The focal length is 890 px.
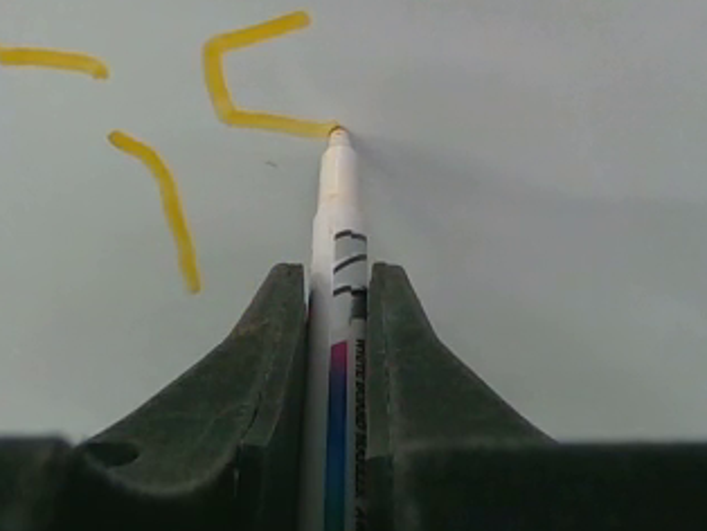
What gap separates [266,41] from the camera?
16.2cm

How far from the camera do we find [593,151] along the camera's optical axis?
7.25 inches

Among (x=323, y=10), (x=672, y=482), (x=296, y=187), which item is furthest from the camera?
(x=296, y=187)

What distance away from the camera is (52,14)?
15.6 cm

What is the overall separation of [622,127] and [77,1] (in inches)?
4.33

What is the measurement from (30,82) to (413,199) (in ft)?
0.259

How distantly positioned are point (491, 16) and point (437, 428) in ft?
0.333

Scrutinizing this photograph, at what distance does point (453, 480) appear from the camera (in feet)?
0.120

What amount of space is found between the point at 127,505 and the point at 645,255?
6.98 inches

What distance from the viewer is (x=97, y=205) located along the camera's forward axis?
18.0 cm

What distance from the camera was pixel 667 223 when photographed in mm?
198

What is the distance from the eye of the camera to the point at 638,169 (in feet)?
0.617

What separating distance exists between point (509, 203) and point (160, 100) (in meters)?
0.076

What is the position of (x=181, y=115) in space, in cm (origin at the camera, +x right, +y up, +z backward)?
(-3.3, 2.9, -17.0)

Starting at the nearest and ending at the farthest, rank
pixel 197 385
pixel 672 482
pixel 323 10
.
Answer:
pixel 672 482 < pixel 197 385 < pixel 323 10

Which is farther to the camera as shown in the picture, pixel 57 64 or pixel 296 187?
pixel 296 187

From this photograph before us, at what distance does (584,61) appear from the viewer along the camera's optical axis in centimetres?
17.1

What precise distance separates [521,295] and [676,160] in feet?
0.153

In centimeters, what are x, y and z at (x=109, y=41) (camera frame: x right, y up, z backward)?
(-4.5, 4.1, -16.0)

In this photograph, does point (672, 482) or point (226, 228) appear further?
point (226, 228)

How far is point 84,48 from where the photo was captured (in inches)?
6.31

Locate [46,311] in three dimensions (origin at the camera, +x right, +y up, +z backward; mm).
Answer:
(-67, -10, -196)

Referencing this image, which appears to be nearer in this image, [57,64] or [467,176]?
[57,64]
